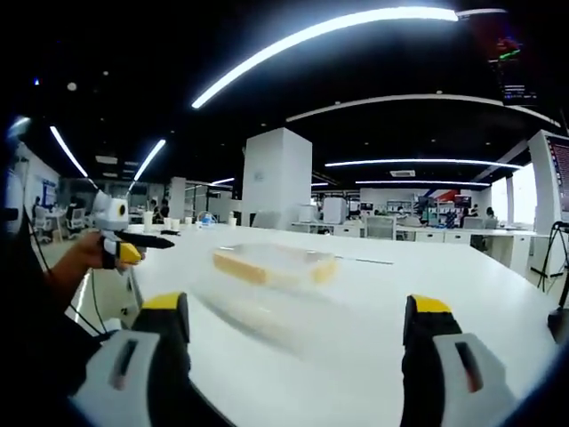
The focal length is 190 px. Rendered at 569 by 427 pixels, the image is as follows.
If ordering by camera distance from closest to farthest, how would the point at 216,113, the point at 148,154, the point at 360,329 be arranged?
the point at 360,329
the point at 216,113
the point at 148,154

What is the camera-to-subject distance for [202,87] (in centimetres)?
213.2

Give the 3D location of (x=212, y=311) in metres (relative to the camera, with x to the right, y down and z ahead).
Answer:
(-0.121, 0.143, 0.234)

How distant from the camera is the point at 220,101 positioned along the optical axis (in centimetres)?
259.3

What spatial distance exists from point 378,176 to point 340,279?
5.70 m

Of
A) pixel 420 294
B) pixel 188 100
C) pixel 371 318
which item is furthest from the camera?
pixel 188 100

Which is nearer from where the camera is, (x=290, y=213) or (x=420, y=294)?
(x=420, y=294)

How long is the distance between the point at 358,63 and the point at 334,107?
1.00 meters

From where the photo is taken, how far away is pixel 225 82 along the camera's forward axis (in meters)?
1.90

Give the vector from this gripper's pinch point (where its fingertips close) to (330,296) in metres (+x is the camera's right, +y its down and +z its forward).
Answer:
(0.054, 0.092, 0.190)

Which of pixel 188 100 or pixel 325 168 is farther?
pixel 325 168

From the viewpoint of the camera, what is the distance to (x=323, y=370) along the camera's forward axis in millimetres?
134

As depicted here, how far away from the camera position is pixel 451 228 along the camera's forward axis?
226.8cm

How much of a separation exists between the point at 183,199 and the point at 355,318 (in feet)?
21.07

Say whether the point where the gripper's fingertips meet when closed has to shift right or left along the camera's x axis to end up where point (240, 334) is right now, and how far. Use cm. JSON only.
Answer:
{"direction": "left", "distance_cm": 7.8}

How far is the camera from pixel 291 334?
0.20 metres

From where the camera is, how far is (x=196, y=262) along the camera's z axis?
1.553 feet

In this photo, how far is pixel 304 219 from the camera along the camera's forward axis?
3137 mm

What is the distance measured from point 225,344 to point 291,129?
13.054 feet

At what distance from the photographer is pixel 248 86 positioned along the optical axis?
2.28 meters

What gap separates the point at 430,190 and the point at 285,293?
664.8 cm

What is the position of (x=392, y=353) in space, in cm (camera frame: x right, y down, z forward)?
(10.8, 15.2, 14.3)

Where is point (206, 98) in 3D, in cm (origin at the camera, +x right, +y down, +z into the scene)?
(-133.0, -178.7, 220.7)

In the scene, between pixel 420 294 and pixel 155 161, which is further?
pixel 155 161

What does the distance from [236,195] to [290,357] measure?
4286 millimetres

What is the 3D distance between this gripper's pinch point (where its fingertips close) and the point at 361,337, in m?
0.13

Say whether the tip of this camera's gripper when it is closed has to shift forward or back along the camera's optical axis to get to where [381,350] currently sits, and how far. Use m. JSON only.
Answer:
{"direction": "forward", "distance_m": 0.027}
